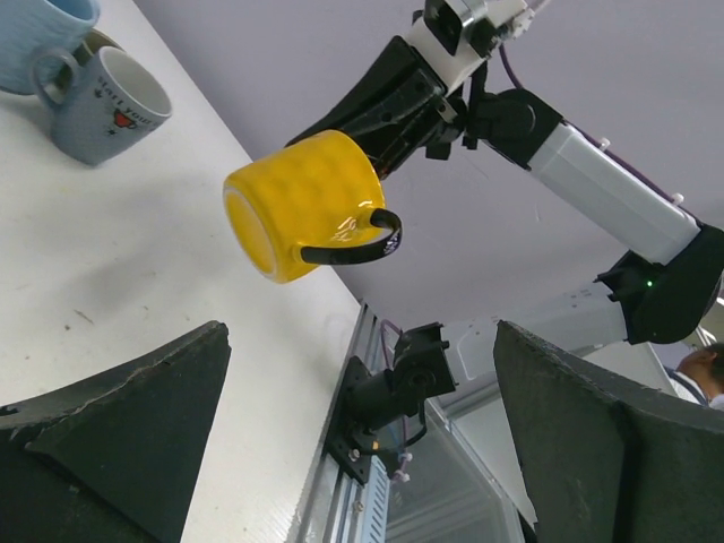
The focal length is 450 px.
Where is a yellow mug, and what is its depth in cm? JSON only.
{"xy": [306, 206], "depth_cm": 27.6}
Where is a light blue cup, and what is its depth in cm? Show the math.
Position in the image: (114, 104)
Endpoints: (53, 115), (145, 69)
Size in the image = √((145 − 53)² + (115 − 69)²) = 103 px
Real size ≈ 8.7 cm
Depth = focal length × real size / size in the image = 450 × 8.7 / 103 = 38.0 cm
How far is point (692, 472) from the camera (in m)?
0.06
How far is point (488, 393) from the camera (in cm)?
88.2
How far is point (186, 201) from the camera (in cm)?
50.1
